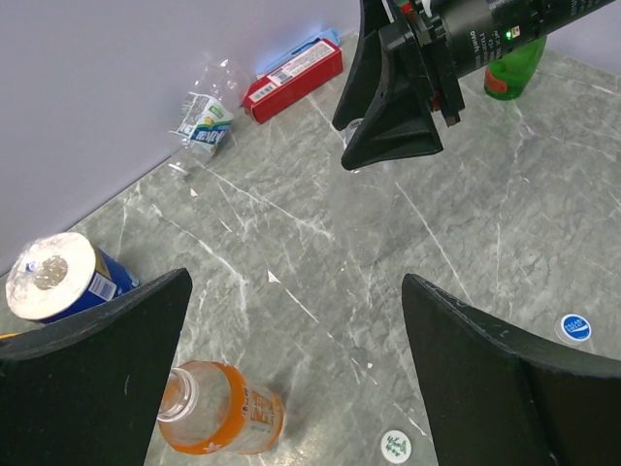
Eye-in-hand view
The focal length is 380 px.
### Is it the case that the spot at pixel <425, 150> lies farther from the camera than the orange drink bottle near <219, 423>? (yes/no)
Yes.

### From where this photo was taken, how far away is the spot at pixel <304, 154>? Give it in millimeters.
588

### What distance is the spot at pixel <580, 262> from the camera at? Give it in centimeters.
44.7

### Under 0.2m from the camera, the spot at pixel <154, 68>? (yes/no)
No.

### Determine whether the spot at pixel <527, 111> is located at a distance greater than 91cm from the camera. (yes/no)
No.

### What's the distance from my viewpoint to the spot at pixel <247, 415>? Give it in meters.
0.279

